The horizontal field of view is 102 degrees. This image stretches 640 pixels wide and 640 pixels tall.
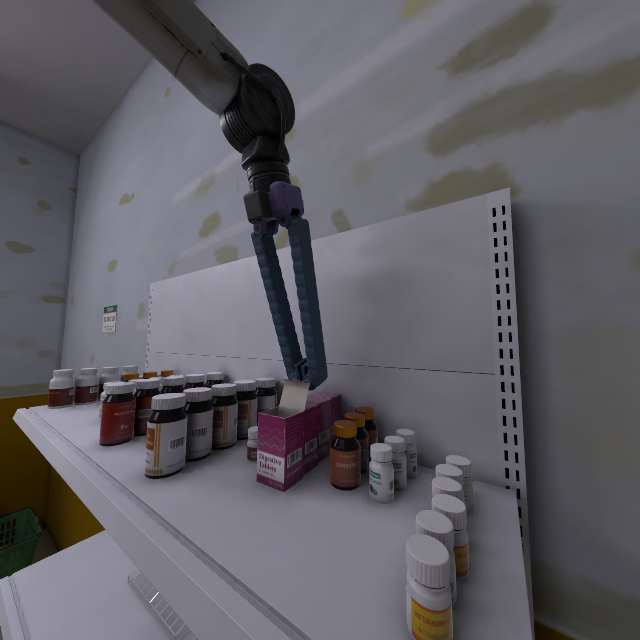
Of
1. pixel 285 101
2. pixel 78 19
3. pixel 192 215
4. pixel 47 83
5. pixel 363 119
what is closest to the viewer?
pixel 285 101

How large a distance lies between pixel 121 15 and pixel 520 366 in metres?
0.673

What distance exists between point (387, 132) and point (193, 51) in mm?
420

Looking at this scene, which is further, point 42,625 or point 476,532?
point 42,625

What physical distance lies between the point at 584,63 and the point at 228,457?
2.816ft

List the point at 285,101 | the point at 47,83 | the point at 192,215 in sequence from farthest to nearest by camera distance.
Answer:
the point at 47,83, the point at 192,215, the point at 285,101

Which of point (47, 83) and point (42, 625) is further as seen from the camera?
point (47, 83)

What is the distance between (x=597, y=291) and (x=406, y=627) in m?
0.462

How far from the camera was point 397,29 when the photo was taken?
57.9 cm

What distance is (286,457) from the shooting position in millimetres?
366

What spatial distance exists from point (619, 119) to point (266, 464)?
71.0cm

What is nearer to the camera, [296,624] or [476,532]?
[296,624]

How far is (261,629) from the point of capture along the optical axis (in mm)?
188

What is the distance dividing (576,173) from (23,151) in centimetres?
311.6

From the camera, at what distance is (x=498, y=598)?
0.212 meters

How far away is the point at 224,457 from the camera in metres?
0.465

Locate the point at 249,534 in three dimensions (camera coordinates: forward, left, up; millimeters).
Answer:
(280, 76, -232)

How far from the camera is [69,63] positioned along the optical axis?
1426 millimetres

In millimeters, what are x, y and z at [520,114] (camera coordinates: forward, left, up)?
(436, -338, 347)

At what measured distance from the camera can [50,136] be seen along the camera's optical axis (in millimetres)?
1940

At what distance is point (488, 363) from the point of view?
398 mm

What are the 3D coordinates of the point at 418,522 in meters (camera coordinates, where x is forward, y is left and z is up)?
(0.219, -0.084, -0.172)

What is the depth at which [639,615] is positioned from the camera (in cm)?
32.6
